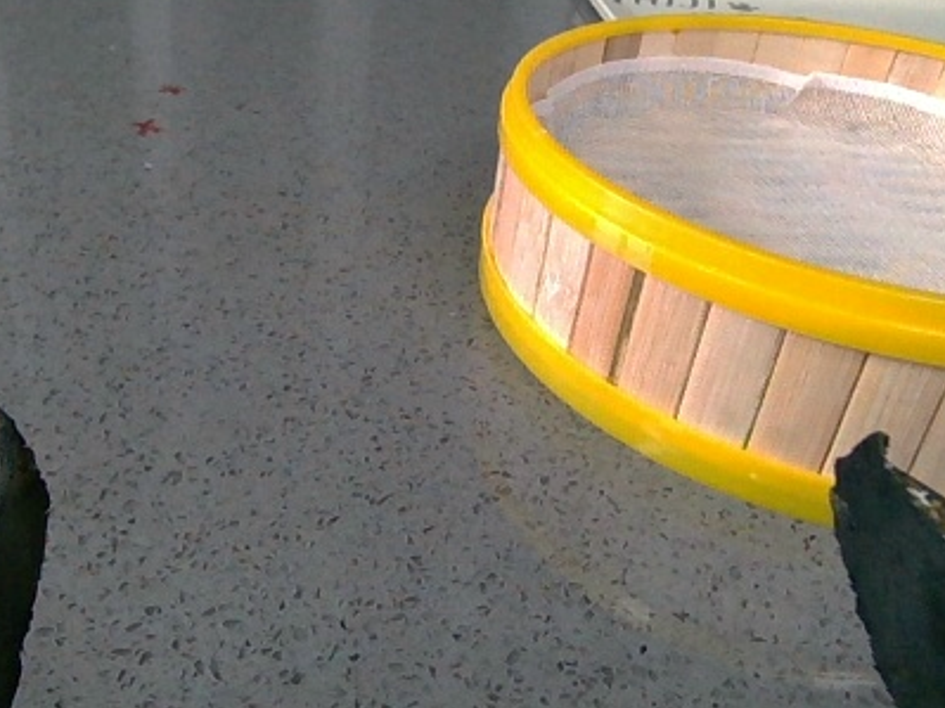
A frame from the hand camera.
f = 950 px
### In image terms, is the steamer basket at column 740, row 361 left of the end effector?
no

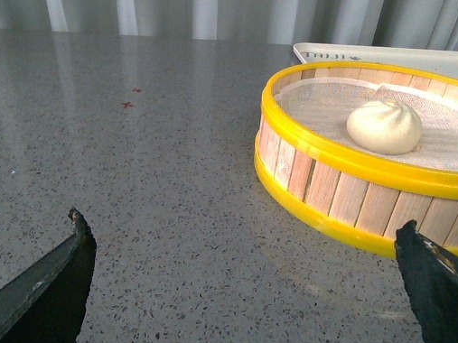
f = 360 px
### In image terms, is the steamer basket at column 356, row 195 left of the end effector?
no

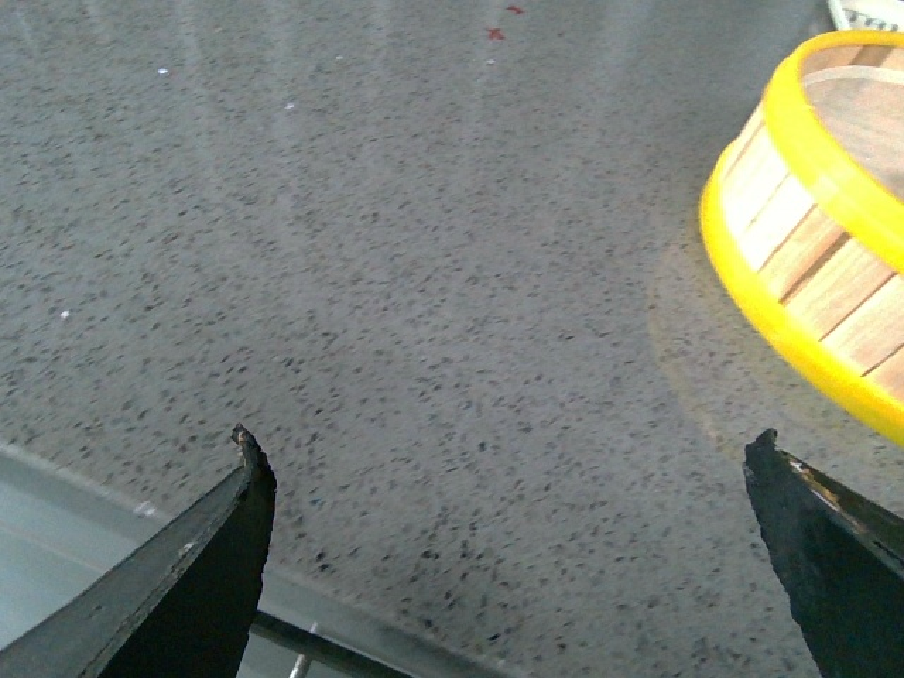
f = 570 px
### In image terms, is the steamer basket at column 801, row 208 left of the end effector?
no

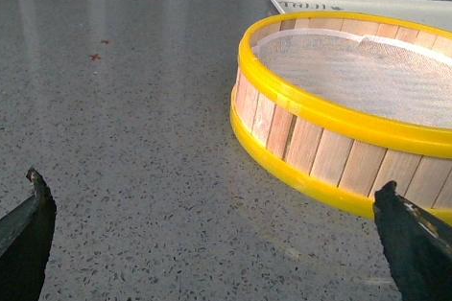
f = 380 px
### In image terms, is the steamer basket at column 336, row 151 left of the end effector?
no

